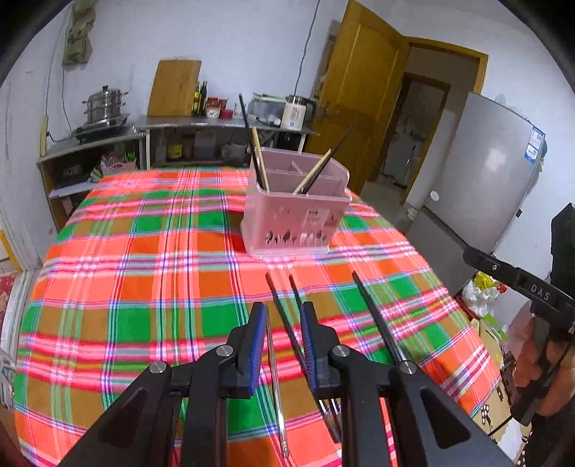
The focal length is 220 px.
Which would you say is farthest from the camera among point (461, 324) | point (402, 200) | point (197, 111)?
point (402, 200)

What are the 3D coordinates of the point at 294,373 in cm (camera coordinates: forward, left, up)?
(21.2, -1.1, -13.2)

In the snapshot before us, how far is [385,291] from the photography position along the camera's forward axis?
339mm

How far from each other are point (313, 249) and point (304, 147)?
1.421 metres

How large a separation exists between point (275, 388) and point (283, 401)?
0.016 m

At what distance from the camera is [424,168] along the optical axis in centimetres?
245.4

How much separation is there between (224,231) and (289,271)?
128 millimetres

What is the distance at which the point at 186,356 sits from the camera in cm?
19.8

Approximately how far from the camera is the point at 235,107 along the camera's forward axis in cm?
140.5

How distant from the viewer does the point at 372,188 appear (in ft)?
9.961

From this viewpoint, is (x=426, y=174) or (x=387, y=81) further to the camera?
(x=426, y=174)

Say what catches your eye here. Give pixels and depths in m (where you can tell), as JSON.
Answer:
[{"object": "pot", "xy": [104, 107]}, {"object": "grey fridge", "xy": [485, 179]}, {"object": "thin silver utensil", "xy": [275, 377], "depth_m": 0.204}, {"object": "pink utensil caddy", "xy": [294, 215], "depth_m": 0.308}, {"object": "plaid cloth", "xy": [143, 287], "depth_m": 0.240}]

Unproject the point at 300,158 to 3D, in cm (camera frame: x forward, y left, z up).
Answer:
(34.7, -2.6, 15.5)

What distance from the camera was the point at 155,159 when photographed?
1255 millimetres

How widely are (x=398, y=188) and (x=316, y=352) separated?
4.203 meters

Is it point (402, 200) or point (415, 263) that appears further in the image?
point (402, 200)

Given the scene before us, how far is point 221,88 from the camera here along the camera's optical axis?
125.4 centimetres

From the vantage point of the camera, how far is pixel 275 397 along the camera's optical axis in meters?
0.186
